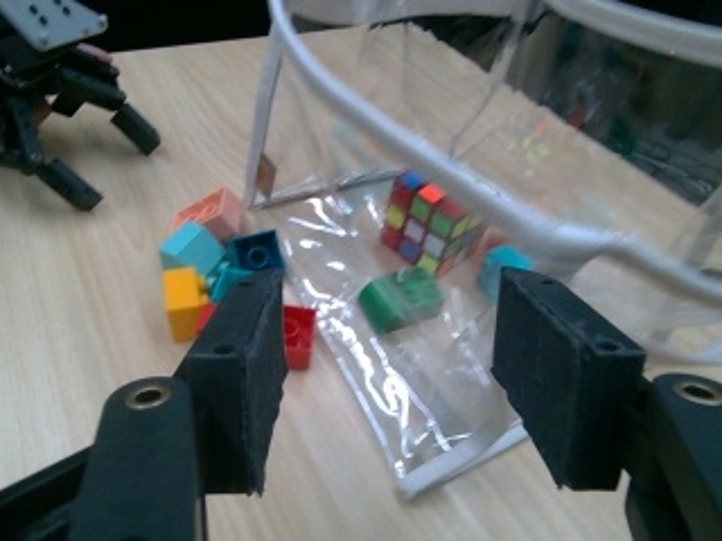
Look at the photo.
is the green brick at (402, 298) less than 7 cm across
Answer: yep
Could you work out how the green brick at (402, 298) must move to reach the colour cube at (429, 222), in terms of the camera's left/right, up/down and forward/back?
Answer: 2.0 cm right, 5.1 cm up and 1.5 cm forward
